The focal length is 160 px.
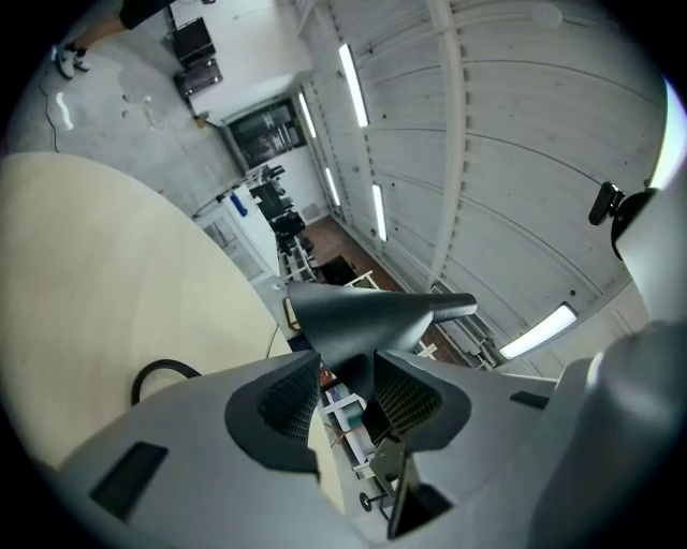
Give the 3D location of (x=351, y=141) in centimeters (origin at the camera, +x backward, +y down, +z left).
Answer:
(-291.4, -283.9, -15.4)

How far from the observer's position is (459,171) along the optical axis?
4.549 feet

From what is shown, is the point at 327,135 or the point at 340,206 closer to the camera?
the point at 327,135

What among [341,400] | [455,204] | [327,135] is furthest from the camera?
[327,135]

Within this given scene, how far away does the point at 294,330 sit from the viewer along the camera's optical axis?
2786mm

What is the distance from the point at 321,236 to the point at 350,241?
3.274 feet

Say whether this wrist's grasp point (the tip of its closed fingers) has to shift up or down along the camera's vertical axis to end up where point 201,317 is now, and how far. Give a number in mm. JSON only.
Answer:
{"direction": "down", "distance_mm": 50}

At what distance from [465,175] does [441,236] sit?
0.876 m

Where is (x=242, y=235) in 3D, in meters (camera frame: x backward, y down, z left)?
(-0.848, -0.221, 0.599)

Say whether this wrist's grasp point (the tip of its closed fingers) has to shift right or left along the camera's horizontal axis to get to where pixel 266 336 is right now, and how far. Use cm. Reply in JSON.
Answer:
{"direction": "left", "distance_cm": 29.6}

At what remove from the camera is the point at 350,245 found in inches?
200.25

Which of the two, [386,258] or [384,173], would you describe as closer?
[384,173]

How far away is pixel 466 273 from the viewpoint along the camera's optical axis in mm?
2129

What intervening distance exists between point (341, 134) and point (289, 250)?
3133 millimetres

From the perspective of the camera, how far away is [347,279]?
387.9 cm

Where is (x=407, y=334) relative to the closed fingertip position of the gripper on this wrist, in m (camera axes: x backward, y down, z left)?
(-0.040, 0.008, -0.055)

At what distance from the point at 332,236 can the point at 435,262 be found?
3.508 meters

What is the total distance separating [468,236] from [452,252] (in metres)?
0.455

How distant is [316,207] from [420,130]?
4.017 metres

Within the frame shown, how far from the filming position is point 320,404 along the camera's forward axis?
2.013 metres

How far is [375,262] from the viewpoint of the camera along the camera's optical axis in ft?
14.767

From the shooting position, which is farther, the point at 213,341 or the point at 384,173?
the point at 384,173

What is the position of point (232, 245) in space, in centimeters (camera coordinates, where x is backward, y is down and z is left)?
(-200.9, -39.5, 157.8)

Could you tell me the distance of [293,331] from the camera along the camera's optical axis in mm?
2768

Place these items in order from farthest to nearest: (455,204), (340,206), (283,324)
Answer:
(340,206) > (283,324) > (455,204)

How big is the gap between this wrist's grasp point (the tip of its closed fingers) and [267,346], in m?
0.529

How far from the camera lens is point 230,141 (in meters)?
3.686
